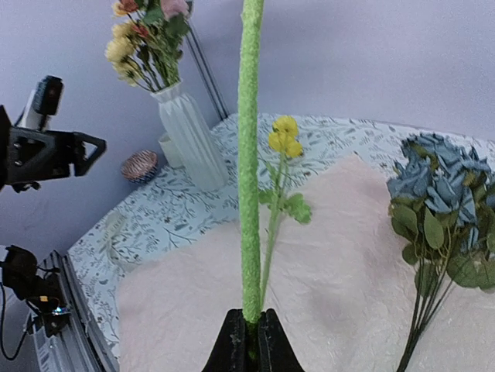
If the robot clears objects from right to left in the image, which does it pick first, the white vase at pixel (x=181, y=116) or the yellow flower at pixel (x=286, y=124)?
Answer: The yellow flower.
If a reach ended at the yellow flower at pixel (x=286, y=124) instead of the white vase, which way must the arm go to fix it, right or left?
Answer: Left.
